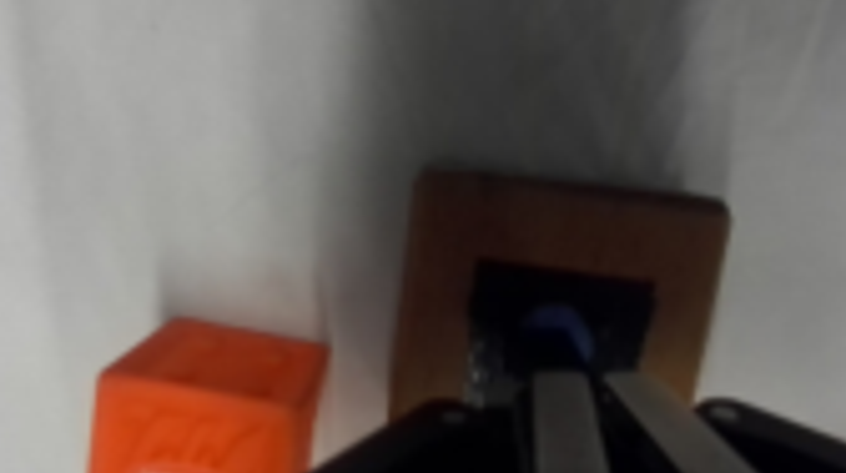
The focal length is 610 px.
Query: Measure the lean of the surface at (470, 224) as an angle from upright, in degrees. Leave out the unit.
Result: 89
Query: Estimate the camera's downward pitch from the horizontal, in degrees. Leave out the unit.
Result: 82
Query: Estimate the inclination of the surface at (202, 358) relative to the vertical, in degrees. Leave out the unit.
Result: 3
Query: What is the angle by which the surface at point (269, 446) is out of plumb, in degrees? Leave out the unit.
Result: 85
